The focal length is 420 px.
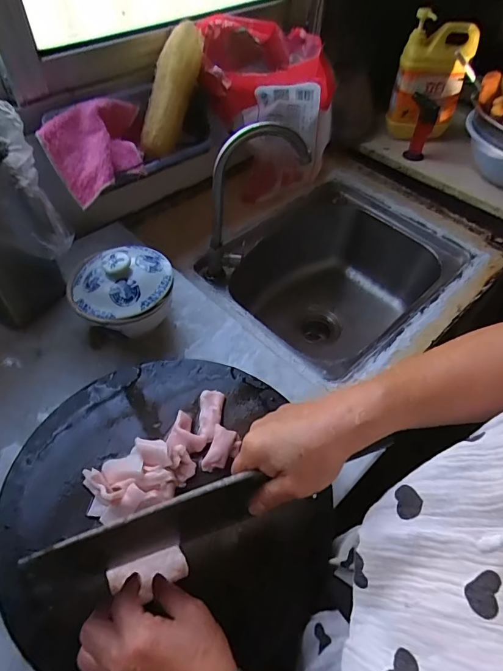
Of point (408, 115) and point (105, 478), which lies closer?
point (105, 478)

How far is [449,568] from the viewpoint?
0.817ft

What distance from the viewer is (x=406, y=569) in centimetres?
27.1

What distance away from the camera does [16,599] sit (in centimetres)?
36.4

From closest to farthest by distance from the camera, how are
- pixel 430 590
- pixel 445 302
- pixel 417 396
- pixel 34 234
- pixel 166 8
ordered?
pixel 430 590
pixel 417 396
pixel 34 234
pixel 445 302
pixel 166 8

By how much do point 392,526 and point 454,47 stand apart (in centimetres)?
93.2

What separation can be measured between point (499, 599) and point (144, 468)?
1.041 feet

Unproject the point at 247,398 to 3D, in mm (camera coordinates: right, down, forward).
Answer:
(-5, 77, 505)

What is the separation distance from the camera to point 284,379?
578mm

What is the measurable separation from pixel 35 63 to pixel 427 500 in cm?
71.2

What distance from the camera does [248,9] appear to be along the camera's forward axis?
781mm

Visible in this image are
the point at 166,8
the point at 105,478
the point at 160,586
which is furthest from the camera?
the point at 166,8

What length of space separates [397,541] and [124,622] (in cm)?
20.5

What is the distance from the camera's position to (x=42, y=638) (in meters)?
0.354

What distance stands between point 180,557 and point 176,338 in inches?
11.86

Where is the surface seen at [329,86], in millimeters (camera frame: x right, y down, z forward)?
(140, -447, 746)

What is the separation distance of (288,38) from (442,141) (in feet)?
1.410

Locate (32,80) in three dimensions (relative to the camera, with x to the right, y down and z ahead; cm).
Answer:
(-31.4, -36.4, 59.4)

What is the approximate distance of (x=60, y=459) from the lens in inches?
17.91

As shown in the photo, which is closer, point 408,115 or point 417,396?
point 417,396

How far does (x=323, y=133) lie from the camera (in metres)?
0.833

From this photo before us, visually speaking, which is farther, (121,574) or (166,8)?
(166,8)

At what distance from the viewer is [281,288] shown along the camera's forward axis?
102.5 cm
